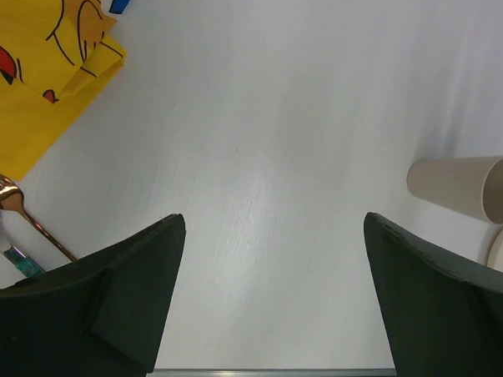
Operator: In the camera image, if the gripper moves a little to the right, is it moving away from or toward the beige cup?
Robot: toward
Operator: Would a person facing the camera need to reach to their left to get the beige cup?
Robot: yes
